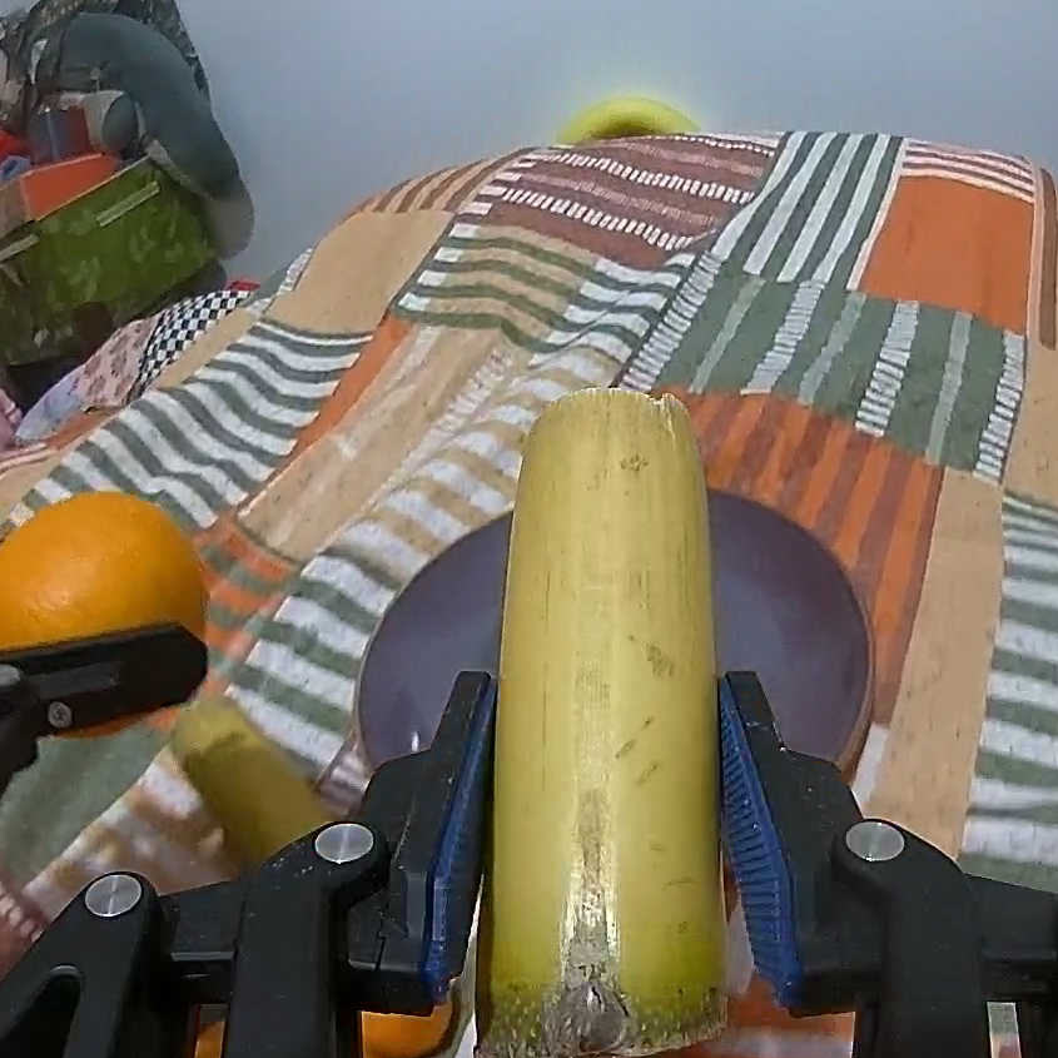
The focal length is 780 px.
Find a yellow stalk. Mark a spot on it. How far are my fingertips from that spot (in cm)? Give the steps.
Where the fingertips would meet: pixel (605, 724), depth ≈ 12.9 cm
Yellow stalk: pixel (606, 720), depth ≈ 9.7 cm
Ahead = object depth − fingertip depth = 9.7 − 12.9 = -3.2 cm
Right of the fingertips ≈ 0.0 cm
Down from the fingertips ≈ -0.9 cm
Total distance = √(ahead² + right² + down²) = √((-3.2)² + 0.0² + (-0.9)²) = 3.3 cm
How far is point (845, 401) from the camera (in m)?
0.393
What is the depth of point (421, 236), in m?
0.543
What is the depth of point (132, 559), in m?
0.147
